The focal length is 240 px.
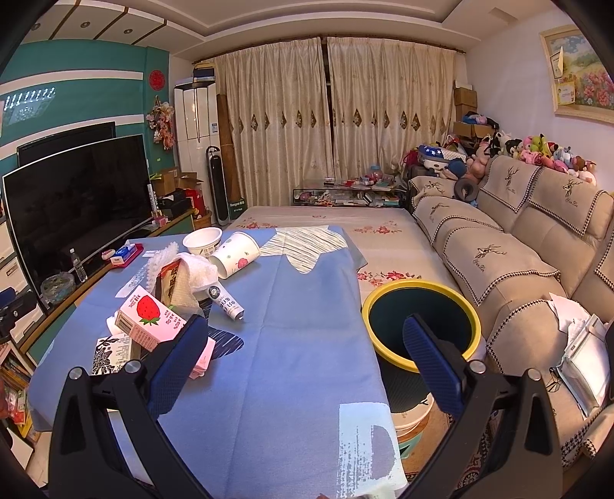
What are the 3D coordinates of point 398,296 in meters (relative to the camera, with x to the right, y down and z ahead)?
(0.197, 0.095, 0.466)

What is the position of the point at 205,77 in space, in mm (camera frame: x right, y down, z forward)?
(-1138, -2004, 1989)

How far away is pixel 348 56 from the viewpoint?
203.4 centimetres

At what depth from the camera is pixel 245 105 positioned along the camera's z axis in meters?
2.484

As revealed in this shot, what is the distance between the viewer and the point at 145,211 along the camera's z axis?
1834 mm

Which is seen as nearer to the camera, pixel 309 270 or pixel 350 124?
pixel 309 270

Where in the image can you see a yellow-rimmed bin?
(422, 319)

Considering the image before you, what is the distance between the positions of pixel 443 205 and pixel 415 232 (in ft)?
1.286

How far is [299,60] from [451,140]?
2007 millimetres

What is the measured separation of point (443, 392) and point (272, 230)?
53.0 cm

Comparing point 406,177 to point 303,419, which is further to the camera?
point 406,177

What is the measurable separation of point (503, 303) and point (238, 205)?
2.808 m

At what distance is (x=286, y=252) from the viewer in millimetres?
503

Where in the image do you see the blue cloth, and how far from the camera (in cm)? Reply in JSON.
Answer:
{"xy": [292, 346], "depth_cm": 29.0}

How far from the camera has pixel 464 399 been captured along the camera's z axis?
0.170 ft

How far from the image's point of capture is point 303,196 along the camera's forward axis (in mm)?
2692

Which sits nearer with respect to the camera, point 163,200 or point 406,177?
point 163,200

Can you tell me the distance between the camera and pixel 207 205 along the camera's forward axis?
2.551 metres

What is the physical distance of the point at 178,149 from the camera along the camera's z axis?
225.2 cm
